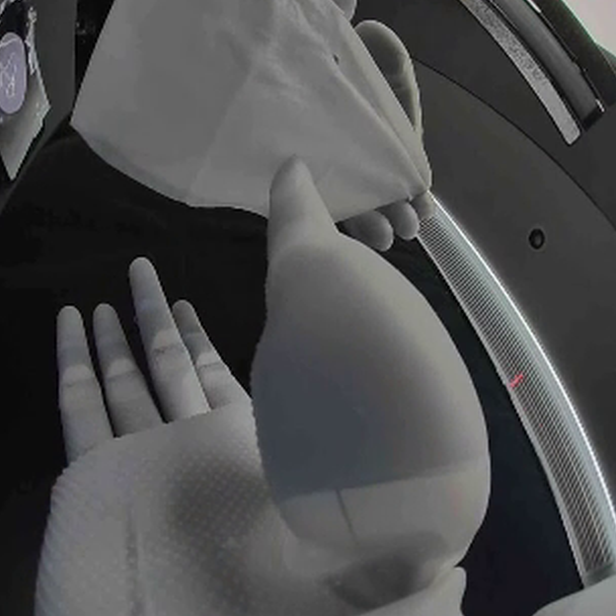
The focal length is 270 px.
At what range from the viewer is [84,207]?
66.8cm

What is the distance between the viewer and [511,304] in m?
1.242

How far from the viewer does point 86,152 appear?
781 millimetres

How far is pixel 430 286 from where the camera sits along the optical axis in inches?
57.54

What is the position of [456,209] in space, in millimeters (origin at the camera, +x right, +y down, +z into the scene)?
(913, -454, 1489)

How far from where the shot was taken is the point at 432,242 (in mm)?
1618

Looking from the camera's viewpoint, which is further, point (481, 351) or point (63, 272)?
point (481, 351)

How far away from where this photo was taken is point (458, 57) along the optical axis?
1.240m

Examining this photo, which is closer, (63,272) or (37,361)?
(37,361)

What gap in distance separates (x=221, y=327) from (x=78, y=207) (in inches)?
23.37

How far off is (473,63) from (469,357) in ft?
4.311

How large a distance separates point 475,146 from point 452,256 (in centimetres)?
53.0

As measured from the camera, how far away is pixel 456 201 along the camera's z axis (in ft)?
4.851

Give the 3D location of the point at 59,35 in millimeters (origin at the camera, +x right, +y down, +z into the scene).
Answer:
(-417, -372, 241)

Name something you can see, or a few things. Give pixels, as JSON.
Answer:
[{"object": "mask", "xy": [248, 75]}]

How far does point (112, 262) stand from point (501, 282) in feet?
5.746

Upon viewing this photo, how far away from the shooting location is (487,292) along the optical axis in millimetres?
1352

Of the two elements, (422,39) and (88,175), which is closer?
(88,175)
